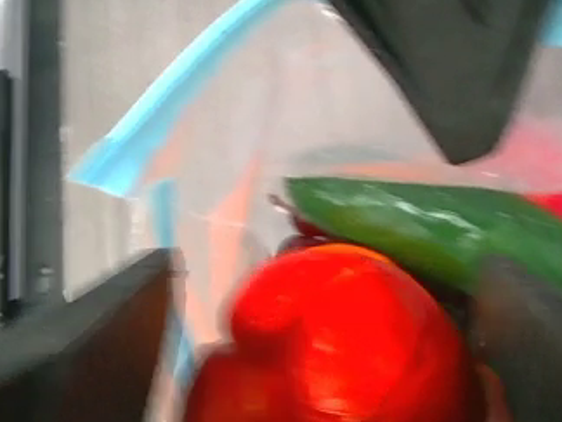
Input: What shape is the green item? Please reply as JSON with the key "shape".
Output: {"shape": "long and tapered"}
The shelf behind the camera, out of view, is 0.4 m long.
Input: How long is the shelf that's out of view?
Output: 0.4 m
Input: distance the surface at [444, 367] and the surface at [493, 325]
Output: I get 1.7 cm.
Input: Would the surface at [406, 134] be farther from the viewpoint than the red pepper located at [335, 419]? Write 1 for yes and 0 for no.
Output: 1
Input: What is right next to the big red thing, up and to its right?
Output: A long, shiny green item that looks like a vegetable is next to it.
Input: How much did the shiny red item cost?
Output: I can't tell its price from the photo.
